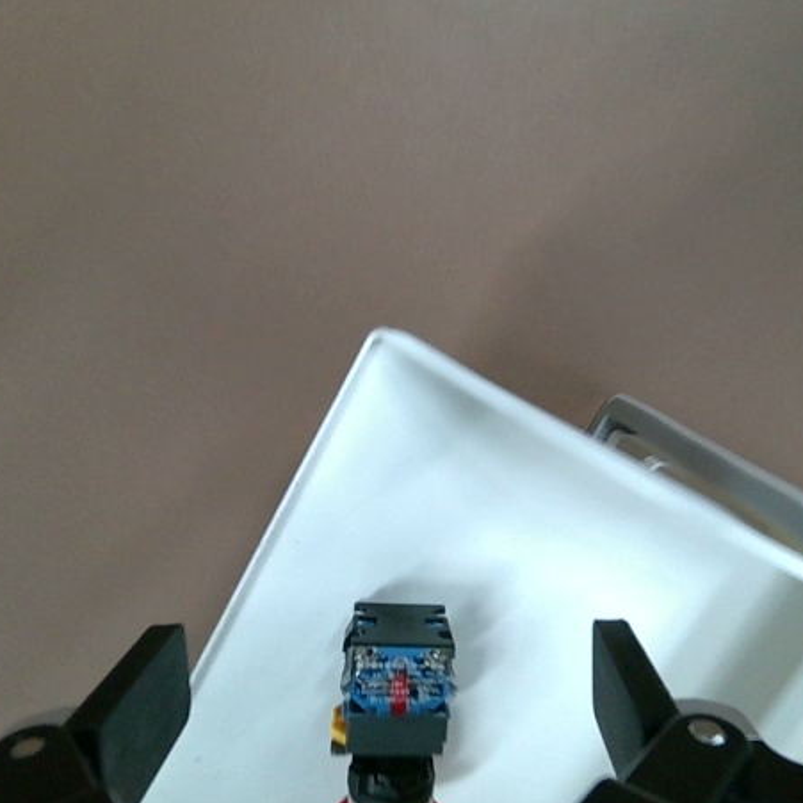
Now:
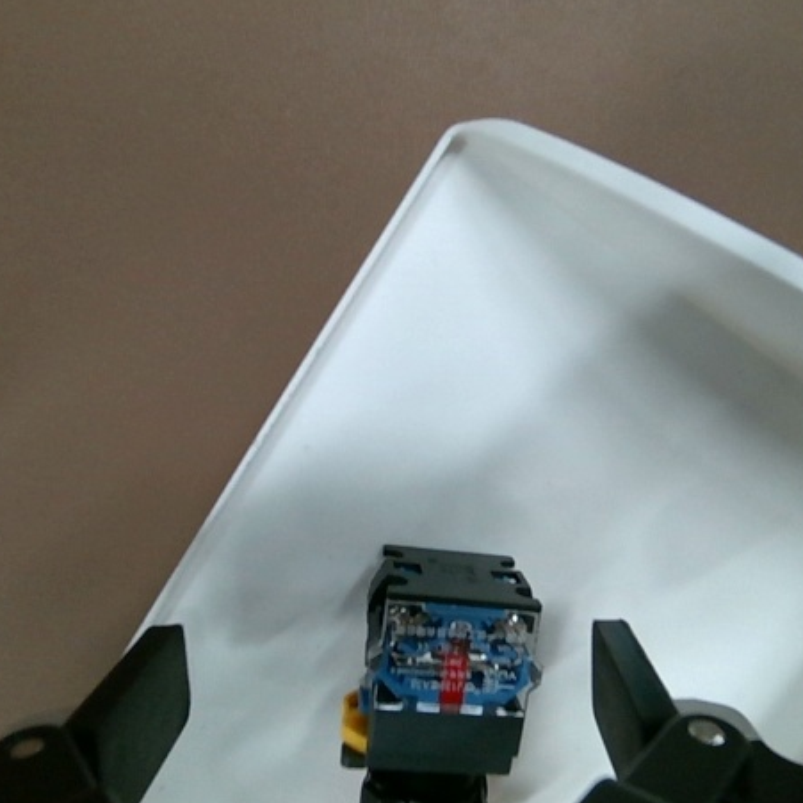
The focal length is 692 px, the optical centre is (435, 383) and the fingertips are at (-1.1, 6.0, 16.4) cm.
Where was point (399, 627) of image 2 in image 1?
[361, 663]
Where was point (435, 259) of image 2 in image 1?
[373, 414]
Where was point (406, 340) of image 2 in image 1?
[359, 467]
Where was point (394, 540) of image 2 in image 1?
[361, 599]
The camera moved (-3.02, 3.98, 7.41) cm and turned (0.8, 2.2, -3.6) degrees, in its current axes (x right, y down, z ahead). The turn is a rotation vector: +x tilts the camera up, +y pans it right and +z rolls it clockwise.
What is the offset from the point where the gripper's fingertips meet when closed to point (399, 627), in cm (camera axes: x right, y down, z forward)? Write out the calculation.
In image 1: (361, 663)
Lens distortion: small
Corrected for the turn = (361, 663) rotated by (-0.8, -2.2, 3.6) degrees = (316, 670)
Shift in x = 316 - 399 = -83 px
Pixels from centre = 316 - 435 = -119 px
Depth = (focal length × move right - pixels from centre × move ahead) / shift = (692 × (-3.02) - (-119) × 7.41) / (-83) = (-2089.84 - (-881.79)) / (-83) = -1208.05 / (-83) = 14.6 cm
Right of the camera = (x - centre x) × depth / focal length = (399 - 435) × 14.6 / 692 = -0.8 cm
Down from the camera = (y - centre y) × depth / focal length = (627 - 383) × 14.6 / 692 = 5.1 cm
Offset = (right, down, depth) - fingertips = (-0.8, 5.1, 14.6) - (-1.1, 6.0, 16.4) = (0.3, -0.9, -1.8) cm
Between the fingers? maybe
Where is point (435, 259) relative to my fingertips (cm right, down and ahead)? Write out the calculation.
In image 1: (373, 414)
Lens distortion: small
Corrected for the turn = (373, 414) rotated by (-0.8, -2.2, 3.6) degrees = (344, 419)
Shift in y = 419 - 259 = 160 px
Pixels from centre = 419 - 383 = 36 px
Depth = (focal length × move down - pixels from centre × move ahead) / shift = (692 × 3.98 - 36 × 7.41) / 160 = (2754.16 - 266.76) / 160 = 2487.4 / 160 = 15.5 cm
Right of the camera = (x - centre x) × depth / focal length = (435 - 435) × 15.5 / 692 = 0.0 cm
Down from the camera = (y - centre y) × depth / focal length = (259 - 383) × 15.5 / 692 = -2.8 cm
Offset = (right, down, depth) - fingertips = (0.0, -2.8, 15.5) - (-1.1, 6.0, 16.4) = (1.1, -8.8, -0.9) cm
Between the fingers? no
